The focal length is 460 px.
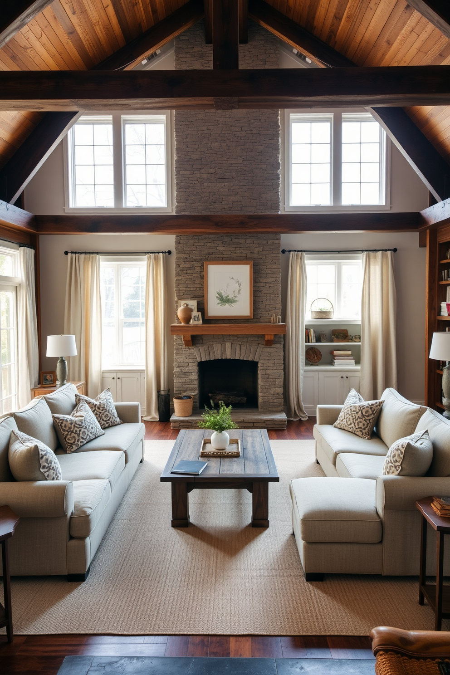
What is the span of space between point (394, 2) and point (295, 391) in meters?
4.71

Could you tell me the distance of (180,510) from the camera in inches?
137

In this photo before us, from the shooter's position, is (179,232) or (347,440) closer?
(347,440)

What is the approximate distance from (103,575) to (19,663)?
747mm

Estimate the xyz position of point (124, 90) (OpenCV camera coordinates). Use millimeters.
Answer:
(-763, -1888, 3488)

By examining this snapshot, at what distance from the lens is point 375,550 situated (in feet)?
9.14

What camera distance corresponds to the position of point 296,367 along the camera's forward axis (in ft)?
22.4

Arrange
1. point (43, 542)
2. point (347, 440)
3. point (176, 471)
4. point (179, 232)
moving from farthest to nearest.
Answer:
point (179, 232) → point (347, 440) → point (176, 471) → point (43, 542)

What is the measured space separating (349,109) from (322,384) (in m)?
4.10

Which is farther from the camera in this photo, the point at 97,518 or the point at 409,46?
the point at 409,46

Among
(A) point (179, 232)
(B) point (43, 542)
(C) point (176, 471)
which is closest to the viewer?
(B) point (43, 542)

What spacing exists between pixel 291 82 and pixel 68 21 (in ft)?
9.01

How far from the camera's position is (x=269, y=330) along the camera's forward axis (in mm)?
6301

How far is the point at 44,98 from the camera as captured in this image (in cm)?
346

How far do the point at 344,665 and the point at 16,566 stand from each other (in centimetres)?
195

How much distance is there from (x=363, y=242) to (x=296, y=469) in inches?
149

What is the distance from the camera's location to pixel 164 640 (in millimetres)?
2295

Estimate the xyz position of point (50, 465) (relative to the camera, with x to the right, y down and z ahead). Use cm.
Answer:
(-113, 83, 295)

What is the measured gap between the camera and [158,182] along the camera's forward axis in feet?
22.6

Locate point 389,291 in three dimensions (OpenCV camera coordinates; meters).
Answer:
(2.42, -0.68, 6.73)

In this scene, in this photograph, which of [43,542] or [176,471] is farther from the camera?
[176,471]

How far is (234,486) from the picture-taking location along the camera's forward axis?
133 inches

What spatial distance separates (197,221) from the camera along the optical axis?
6020 millimetres
